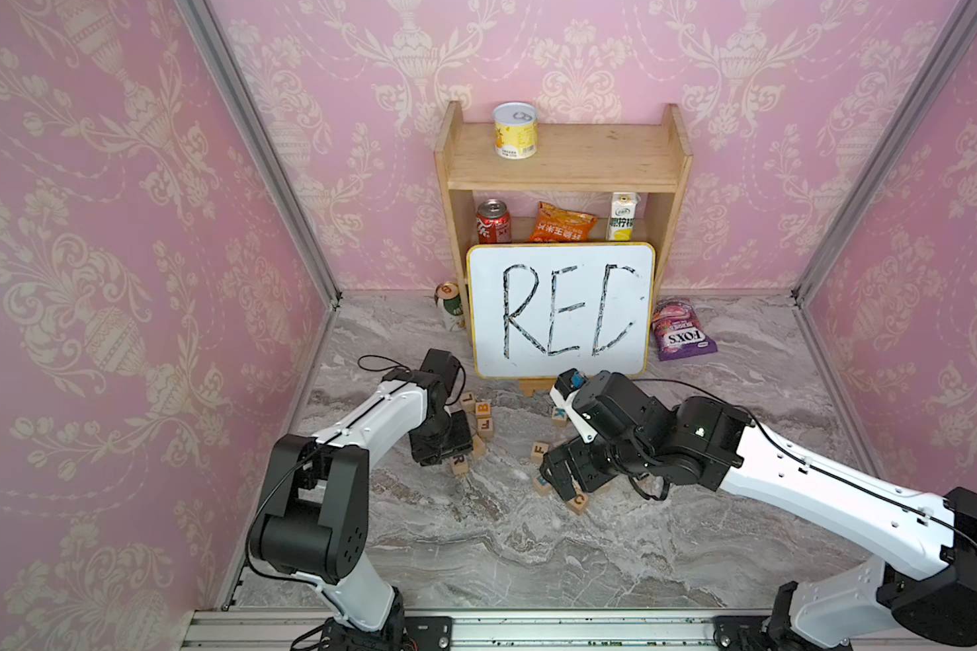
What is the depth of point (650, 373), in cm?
107.8
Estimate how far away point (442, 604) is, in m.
0.796
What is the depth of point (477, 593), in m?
0.805
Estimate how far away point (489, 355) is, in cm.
99.3
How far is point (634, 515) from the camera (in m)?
0.881
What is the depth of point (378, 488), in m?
0.919
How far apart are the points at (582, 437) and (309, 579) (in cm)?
33.7
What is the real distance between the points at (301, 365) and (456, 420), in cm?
51.3
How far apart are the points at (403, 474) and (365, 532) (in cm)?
43.2
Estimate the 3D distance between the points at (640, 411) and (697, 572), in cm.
46.5
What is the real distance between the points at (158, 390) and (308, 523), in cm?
42.6
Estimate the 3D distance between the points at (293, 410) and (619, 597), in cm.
77.7
